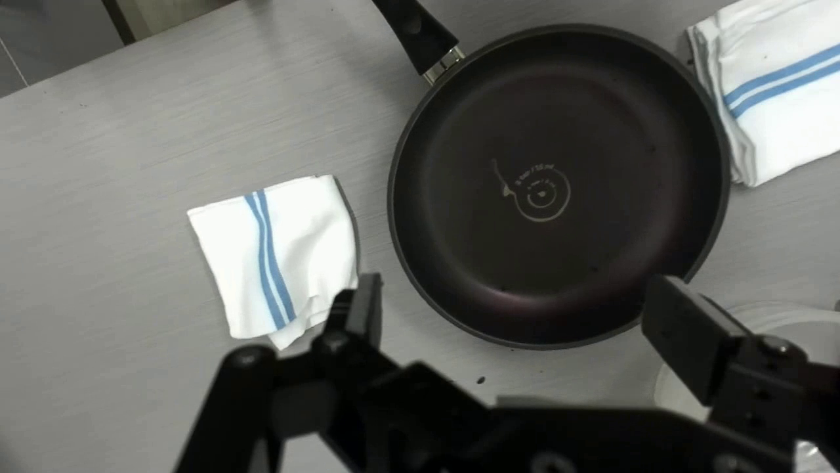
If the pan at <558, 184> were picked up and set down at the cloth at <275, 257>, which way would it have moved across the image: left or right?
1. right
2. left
2
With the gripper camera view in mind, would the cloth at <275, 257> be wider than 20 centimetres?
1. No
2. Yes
1
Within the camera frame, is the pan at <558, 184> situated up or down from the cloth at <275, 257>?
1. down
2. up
2
